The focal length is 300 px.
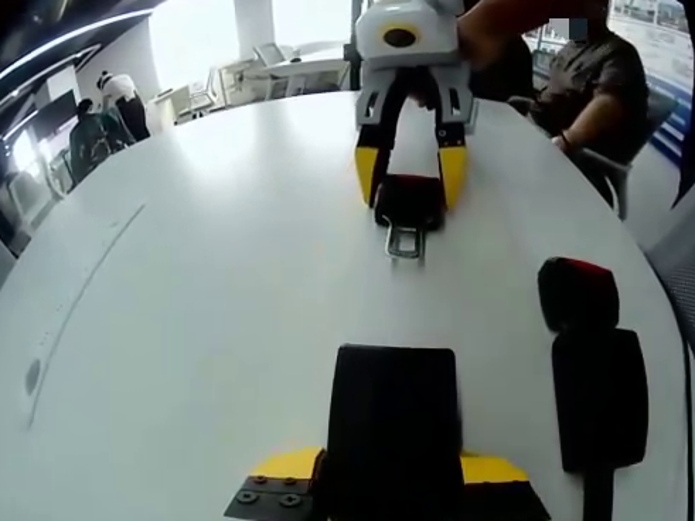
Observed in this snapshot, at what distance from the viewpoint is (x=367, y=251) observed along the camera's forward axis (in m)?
0.206

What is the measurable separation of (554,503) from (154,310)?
272mm

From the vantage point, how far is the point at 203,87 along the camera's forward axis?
349.2cm

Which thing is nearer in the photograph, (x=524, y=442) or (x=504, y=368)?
(x=524, y=442)

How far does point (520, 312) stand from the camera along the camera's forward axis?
0.157 meters

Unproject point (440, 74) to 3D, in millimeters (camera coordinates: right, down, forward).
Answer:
(71, -161, 210)

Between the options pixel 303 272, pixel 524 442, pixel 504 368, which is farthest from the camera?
pixel 303 272

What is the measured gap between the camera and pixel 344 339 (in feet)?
0.516

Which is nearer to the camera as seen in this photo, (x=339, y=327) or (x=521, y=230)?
(x=339, y=327)

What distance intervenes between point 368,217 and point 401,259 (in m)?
0.053

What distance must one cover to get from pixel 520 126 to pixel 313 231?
0.422 meters

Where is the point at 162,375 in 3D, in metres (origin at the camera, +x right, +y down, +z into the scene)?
(-0.117, 0.064, 0.149)

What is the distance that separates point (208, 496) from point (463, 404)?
0.442 ft

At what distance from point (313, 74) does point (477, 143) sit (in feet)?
7.055

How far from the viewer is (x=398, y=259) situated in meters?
0.197

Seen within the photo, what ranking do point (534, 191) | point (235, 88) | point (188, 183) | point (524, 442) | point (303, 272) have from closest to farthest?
point (524, 442) < point (303, 272) < point (534, 191) < point (188, 183) < point (235, 88)

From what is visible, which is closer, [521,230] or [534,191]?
[521,230]

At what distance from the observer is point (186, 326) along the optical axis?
17.4cm

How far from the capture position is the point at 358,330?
0.160m

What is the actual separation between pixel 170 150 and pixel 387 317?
0.541 m

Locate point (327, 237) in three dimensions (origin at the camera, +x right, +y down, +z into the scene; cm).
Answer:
(-1.5, -1.7, 22.0)

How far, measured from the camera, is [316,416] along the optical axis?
0.127 metres

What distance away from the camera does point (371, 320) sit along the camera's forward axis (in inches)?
6.47
